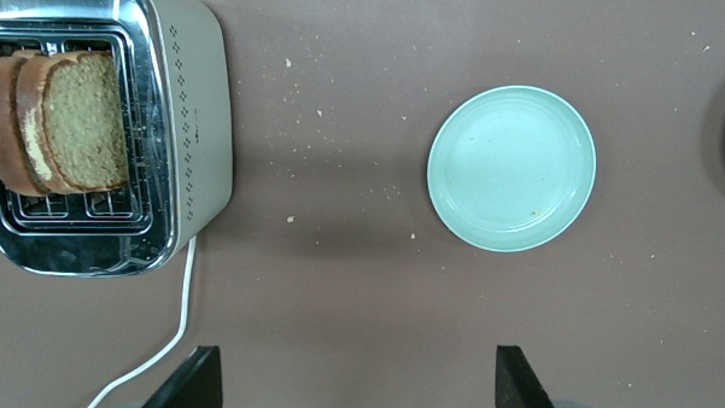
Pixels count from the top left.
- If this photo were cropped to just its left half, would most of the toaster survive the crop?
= yes
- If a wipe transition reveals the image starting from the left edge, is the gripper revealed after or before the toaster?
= after
